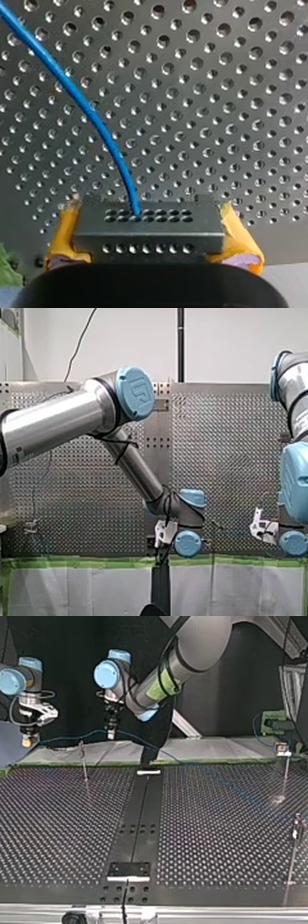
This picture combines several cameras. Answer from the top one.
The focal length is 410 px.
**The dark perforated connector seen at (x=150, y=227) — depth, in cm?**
11.4 cm

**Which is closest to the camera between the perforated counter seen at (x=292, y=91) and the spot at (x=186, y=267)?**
the spot at (x=186, y=267)

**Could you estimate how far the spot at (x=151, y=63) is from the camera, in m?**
0.292 m

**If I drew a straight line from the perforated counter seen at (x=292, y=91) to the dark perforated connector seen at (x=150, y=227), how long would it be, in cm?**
22.5 cm

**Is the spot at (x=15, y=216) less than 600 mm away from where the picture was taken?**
yes

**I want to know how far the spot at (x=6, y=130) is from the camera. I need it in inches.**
13.0 in

